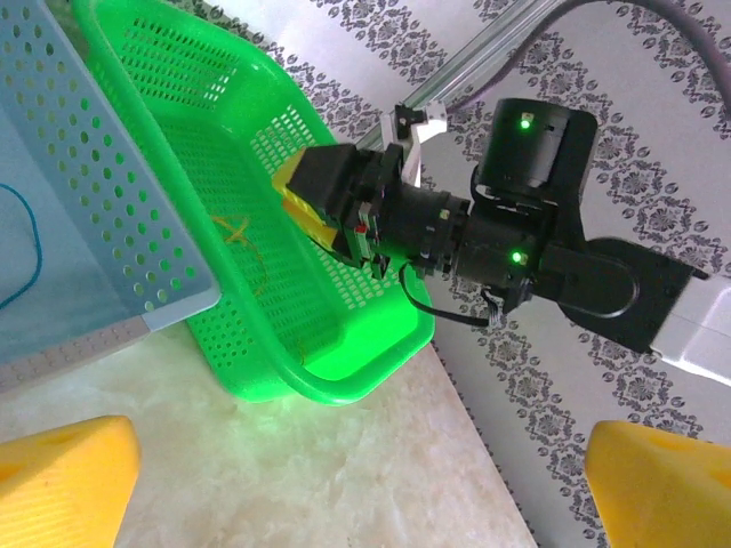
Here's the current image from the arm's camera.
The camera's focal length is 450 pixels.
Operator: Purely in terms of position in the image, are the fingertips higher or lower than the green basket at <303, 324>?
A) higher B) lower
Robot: B
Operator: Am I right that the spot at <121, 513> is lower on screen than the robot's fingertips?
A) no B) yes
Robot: B
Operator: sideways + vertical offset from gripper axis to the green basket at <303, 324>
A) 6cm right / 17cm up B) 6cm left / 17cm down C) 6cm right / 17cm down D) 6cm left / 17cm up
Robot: B
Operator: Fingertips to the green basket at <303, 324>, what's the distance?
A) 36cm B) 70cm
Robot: A
